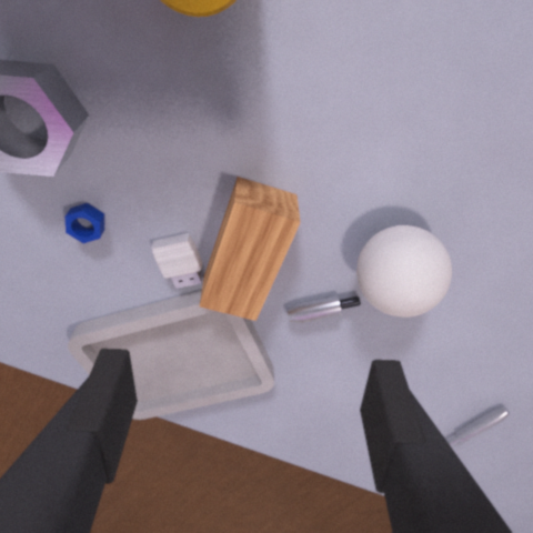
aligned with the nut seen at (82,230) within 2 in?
No
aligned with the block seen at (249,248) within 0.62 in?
No
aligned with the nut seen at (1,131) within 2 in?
No
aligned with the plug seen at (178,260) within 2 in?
No
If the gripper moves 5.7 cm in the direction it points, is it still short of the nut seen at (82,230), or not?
Yes
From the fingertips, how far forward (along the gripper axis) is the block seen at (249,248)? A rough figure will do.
11 cm
